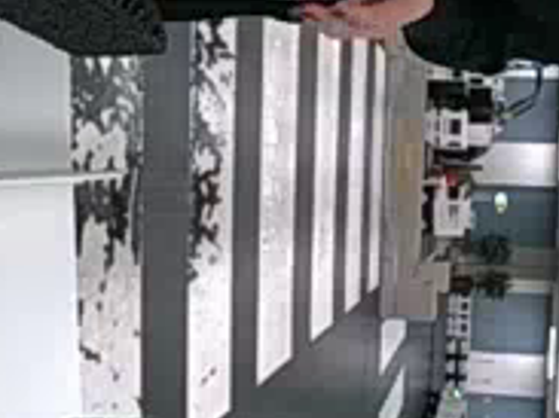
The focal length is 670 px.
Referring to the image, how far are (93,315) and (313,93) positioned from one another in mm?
2341

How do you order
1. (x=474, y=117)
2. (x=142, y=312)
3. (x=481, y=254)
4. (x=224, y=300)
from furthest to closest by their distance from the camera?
1. (x=481, y=254)
2. (x=474, y=117)
3. (x=224, y=300)
4. (x=142, y=312)

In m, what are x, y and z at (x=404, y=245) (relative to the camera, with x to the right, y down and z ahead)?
(1.286, 0.376, 6.657)

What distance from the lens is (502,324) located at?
13335 mm

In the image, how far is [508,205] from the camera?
1322.1 cm

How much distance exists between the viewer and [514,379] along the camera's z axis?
1322.7 centimetres

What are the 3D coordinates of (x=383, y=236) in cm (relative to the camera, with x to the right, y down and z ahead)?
(104.3, 27.5, 651.6)

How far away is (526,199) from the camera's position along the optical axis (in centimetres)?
1306.3

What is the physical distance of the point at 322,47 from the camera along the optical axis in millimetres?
4130

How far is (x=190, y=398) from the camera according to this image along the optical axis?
256.8cm

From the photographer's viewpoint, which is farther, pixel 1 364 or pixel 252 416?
pixel 252 416

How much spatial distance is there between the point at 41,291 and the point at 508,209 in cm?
1360.4

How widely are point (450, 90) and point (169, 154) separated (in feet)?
23.257

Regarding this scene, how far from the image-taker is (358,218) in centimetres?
537.3

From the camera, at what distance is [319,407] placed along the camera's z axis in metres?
4.381

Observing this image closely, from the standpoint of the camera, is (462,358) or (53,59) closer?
(53,59)

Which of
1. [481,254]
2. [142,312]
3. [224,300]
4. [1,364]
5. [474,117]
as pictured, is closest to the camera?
[1,364]

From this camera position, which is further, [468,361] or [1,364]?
[468,361]

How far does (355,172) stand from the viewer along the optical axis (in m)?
5.139

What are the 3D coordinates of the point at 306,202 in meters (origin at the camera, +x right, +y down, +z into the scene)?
(0.176, -0.033, 3.918)

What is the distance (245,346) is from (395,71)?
421.2cm

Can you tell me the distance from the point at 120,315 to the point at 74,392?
152.7 centimetres

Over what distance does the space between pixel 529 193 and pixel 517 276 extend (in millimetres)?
1745
